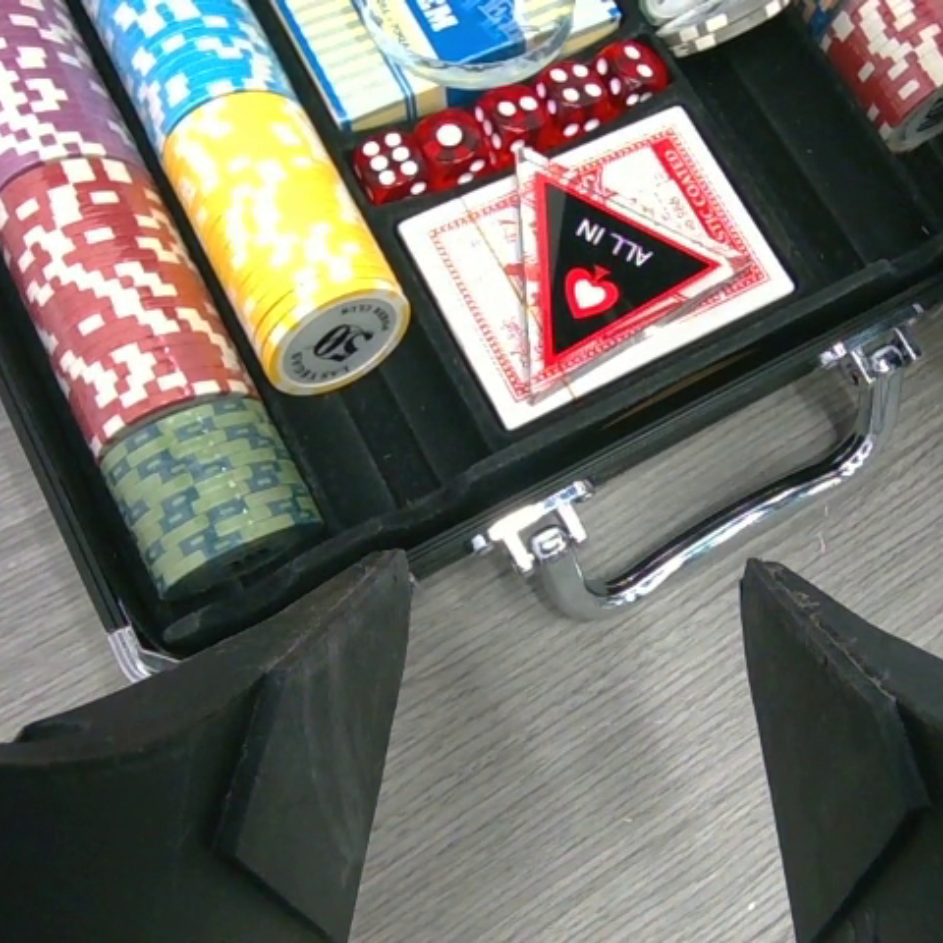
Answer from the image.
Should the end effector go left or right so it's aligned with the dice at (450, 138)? left
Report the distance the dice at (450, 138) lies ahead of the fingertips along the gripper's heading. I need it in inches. 5.5 inches
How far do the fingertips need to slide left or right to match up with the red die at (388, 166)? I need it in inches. left: 2.0 inches
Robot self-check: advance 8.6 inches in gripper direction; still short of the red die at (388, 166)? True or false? false
